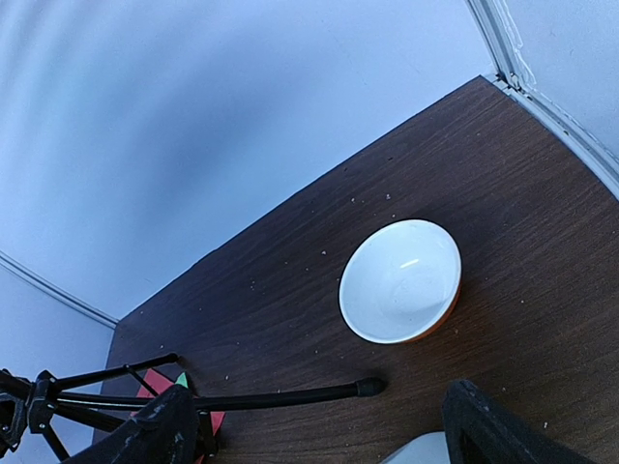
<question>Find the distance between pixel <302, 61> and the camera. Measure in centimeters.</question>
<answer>Maybe 41.5 cm.</answer>
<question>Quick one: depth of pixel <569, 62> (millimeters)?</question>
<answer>It's 254 mm away.</answer>
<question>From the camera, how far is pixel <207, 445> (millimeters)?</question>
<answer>Approximately 338 mm.</answer>
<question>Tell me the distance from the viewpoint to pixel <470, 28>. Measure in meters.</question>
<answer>It's roughly 0.377 m from the lens.</answer>
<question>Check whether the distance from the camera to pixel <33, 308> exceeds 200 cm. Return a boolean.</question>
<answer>false</answer>
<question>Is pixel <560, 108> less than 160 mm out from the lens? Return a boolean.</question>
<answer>false</answer>
